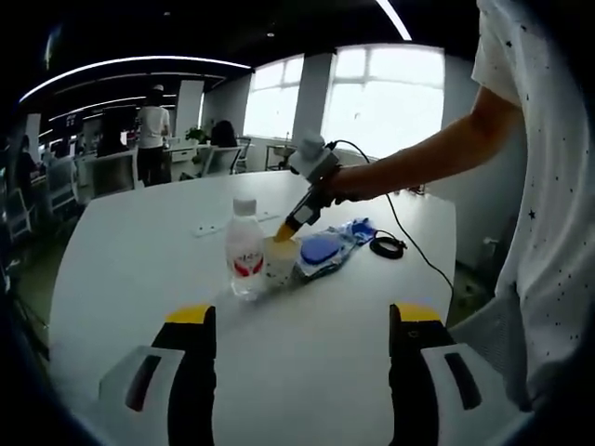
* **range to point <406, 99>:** 1890 mm
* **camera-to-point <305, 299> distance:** 336 mm
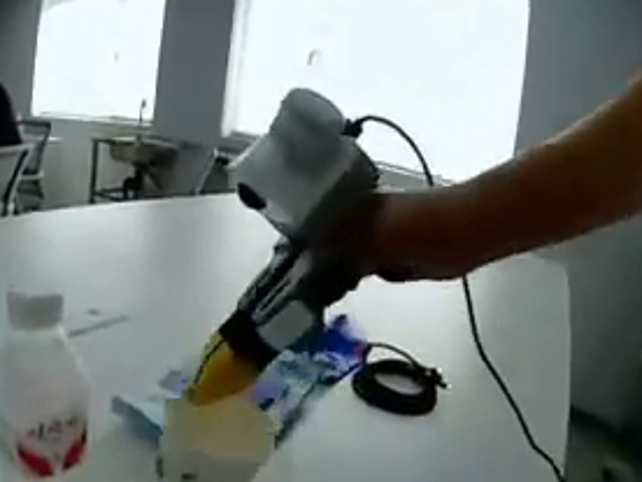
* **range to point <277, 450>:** 414 mm
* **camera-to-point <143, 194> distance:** 3179 mm
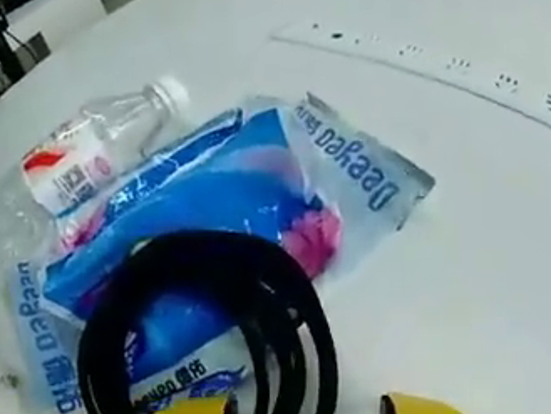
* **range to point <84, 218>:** 177 mm
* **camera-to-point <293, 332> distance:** 125 mm
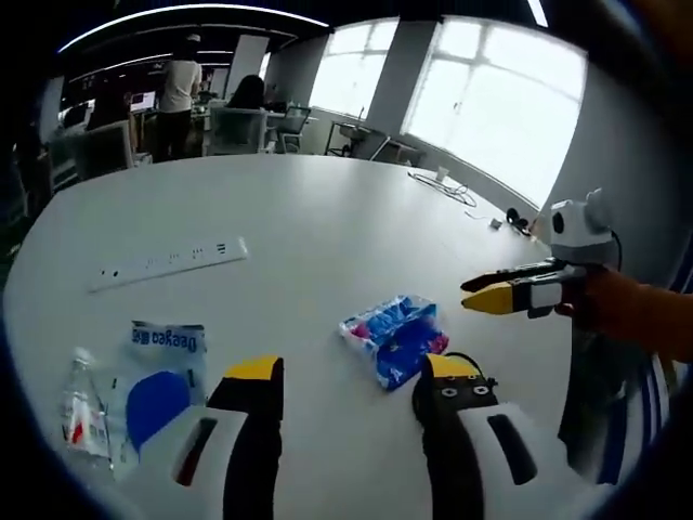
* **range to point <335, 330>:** 278 mm
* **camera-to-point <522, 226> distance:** 1073 mm
